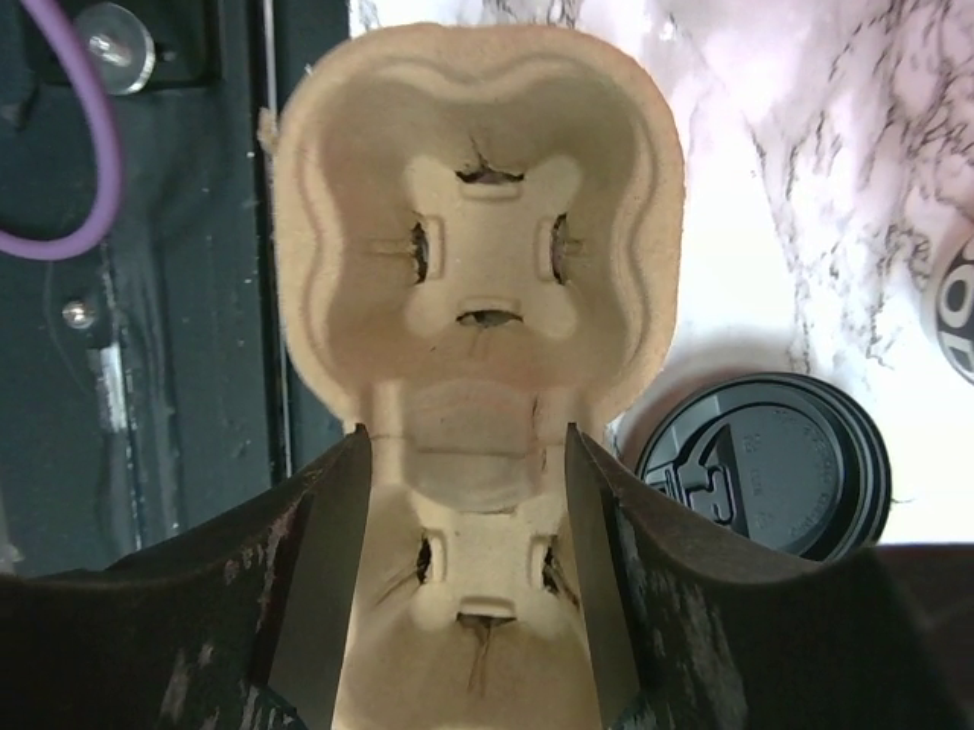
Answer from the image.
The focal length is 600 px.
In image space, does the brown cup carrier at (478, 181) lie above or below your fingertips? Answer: above
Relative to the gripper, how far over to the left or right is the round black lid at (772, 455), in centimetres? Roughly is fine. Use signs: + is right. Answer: +11
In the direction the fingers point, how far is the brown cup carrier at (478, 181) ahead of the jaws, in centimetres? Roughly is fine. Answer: 9
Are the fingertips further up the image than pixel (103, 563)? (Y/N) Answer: Y
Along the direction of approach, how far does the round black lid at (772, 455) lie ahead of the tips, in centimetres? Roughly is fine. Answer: 4
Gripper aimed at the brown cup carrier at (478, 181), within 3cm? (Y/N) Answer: Y
